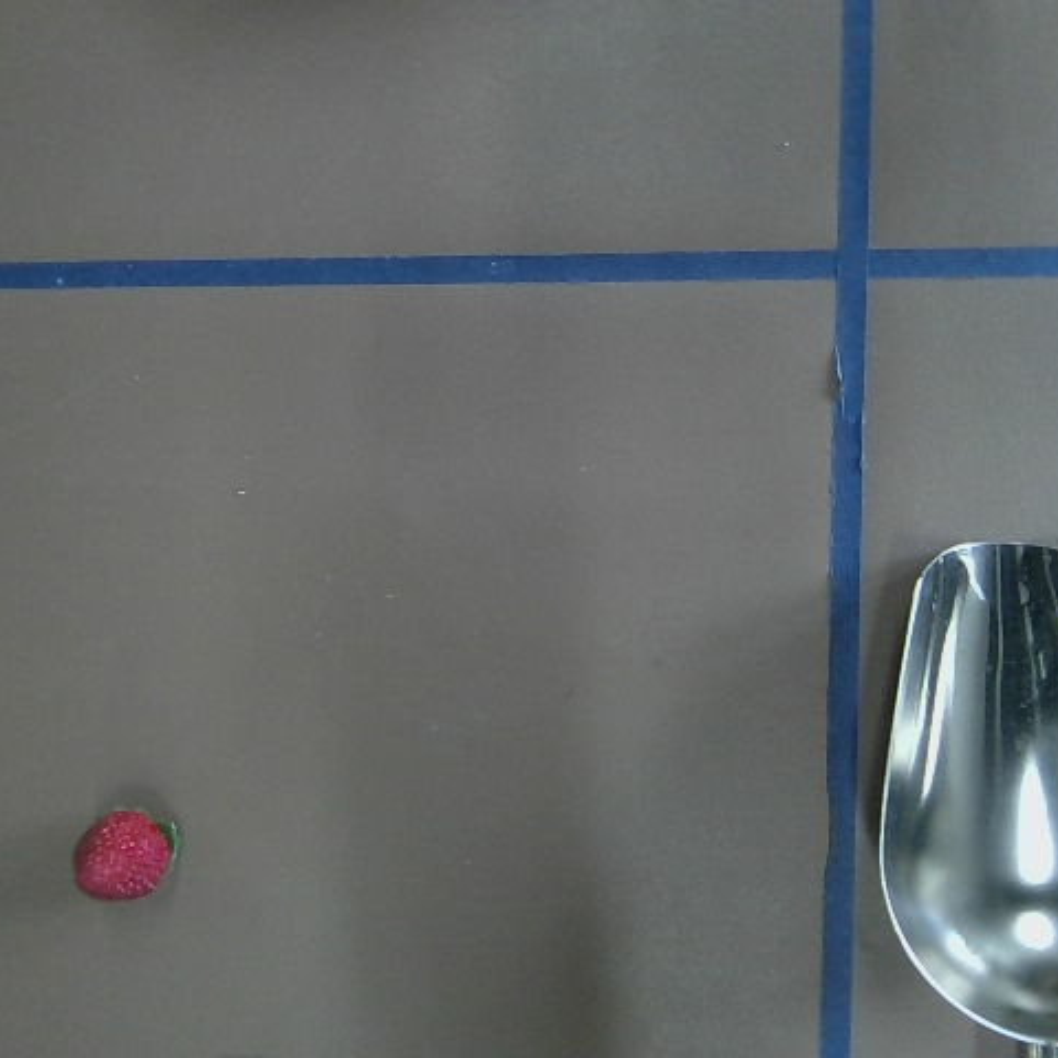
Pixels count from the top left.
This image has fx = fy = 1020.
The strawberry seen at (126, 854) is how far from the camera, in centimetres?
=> 34.9 cm
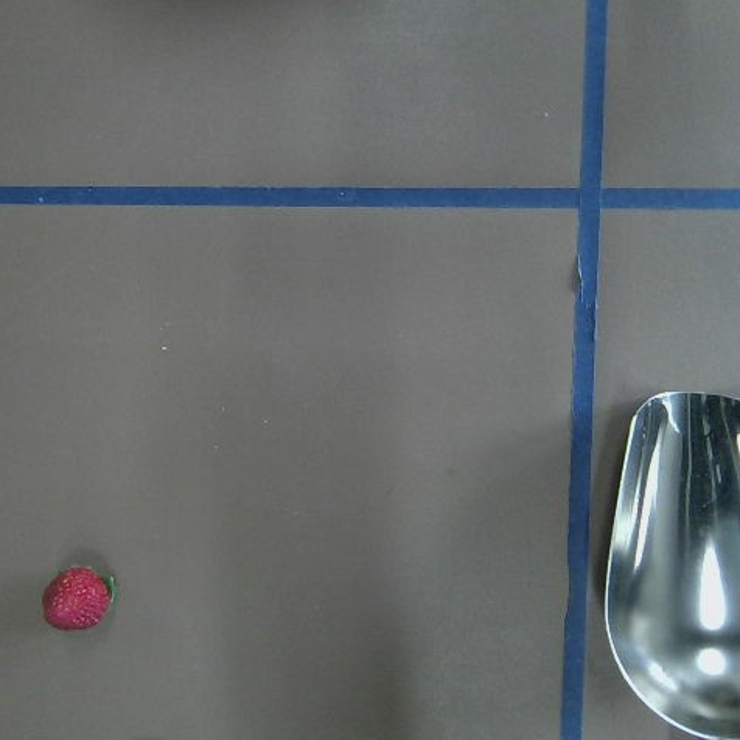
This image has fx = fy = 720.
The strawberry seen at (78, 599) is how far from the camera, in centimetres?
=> 35.4 cm
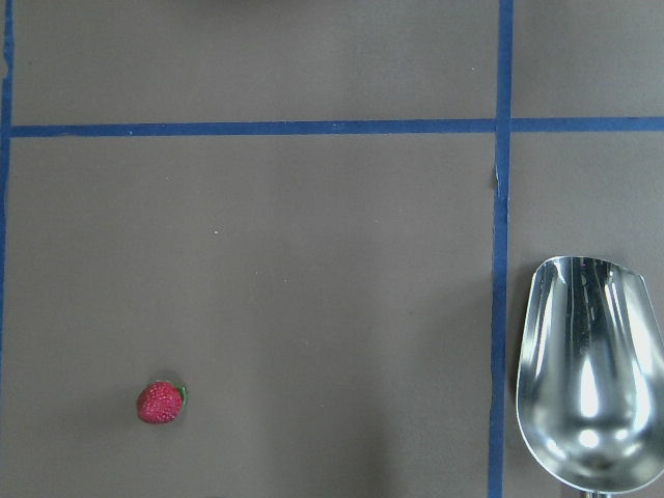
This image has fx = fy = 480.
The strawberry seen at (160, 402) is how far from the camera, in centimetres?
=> 35.0 cm
